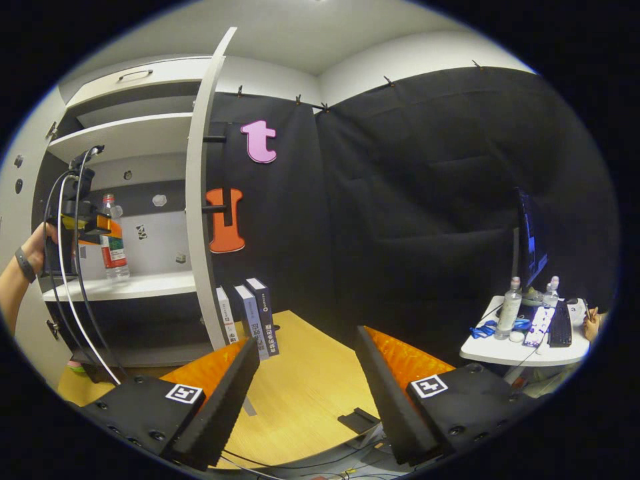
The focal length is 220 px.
1. The point at <331, 233> further away than the point at <142, 169>?
yep
2. Depth to the point at <294, 387>, please. Measure in centimeters. Answer in a sentence.
From the viewpoint of this photo, the point at <294, 387> is 46.0 centimetres away.
3. Say the depth of the point at <179, 206>. Measure in centimeters. Answer in a sentence.
From where the picture was taken, the point at <179, 206> is about 61.9 centimetres away.
